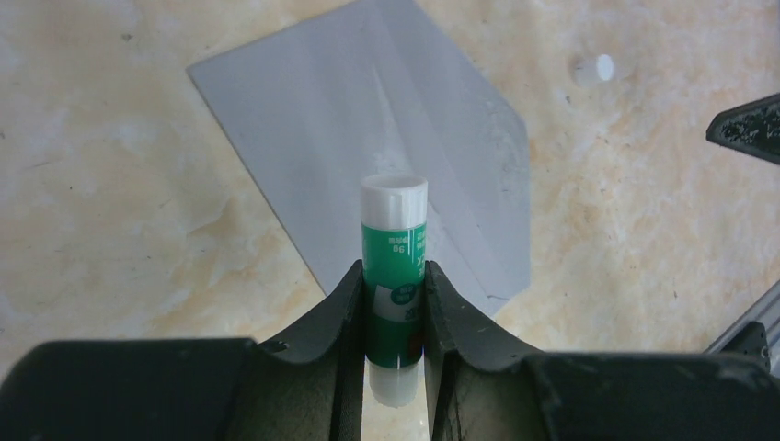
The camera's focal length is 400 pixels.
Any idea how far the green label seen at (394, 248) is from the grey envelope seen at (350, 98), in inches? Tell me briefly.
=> Best guess: 6 inches.
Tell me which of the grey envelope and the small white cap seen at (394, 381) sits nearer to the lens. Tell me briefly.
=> Should be the small white cap.
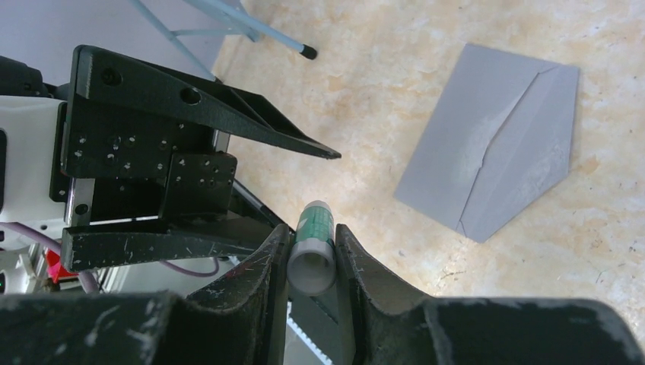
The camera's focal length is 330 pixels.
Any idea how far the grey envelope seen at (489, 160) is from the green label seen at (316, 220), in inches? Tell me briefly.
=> Best guess: 12 inches.
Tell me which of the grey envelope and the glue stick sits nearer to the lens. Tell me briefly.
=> Should be the glue stick.
